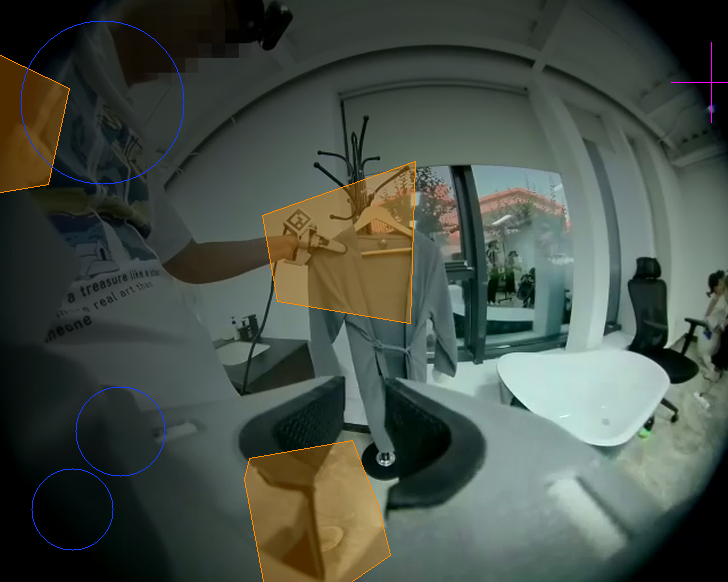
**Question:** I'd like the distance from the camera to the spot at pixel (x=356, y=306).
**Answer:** 515 mm.

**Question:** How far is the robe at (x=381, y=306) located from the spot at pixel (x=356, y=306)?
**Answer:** 87 mm.

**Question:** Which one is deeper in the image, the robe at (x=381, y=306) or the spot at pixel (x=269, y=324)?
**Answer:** The spot at pixel (x=269, y=324).

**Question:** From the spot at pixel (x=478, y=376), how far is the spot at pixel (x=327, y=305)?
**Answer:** 1016 mm.

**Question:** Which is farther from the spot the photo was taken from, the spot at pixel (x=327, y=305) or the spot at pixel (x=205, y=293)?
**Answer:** The spot at pixel (x=205, y=293).

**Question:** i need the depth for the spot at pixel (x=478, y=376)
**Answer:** 881 mm.

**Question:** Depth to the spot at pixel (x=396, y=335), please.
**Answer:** 554 mm.

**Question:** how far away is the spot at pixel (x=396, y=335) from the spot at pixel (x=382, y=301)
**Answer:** 123 mm.

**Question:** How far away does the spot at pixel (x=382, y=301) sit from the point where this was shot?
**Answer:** 551 mm.

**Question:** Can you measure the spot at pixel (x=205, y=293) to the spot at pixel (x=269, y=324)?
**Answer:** 781 mm.

